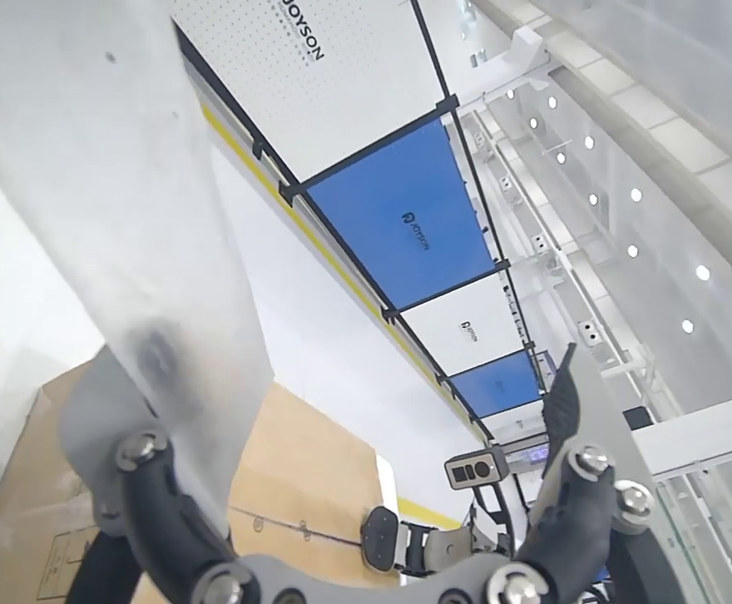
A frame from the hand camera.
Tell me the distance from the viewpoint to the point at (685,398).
5.02m

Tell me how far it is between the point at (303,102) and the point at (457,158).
0.93m

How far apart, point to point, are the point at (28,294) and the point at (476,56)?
6.79m

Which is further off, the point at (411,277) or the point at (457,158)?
the point at (411,277)

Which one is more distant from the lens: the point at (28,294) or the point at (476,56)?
the point at (476,56)

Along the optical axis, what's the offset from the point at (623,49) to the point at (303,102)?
-3.15m

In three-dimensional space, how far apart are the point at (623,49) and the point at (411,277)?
4.99m

